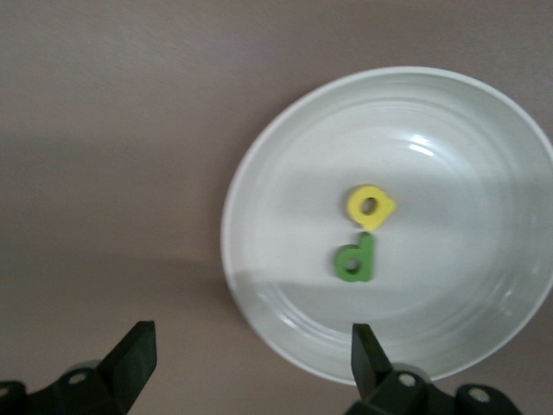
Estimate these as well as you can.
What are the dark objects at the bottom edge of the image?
The fingers of a gripper.
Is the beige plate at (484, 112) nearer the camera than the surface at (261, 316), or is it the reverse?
the beige plate at (484, 112)
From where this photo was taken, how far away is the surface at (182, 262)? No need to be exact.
230 millimetres
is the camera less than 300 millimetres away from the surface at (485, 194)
yes
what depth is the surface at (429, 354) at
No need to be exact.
223 millimetres
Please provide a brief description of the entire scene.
A round, whitish plate rests on a plain brownish-grey surface, with a small yellow piece and a small green piece, both shaped like letters, lying on it. Two dark gripper fingers extend into view from the bottom of the image.
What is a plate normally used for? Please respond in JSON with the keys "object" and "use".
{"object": "plate", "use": "holding or serving food"}
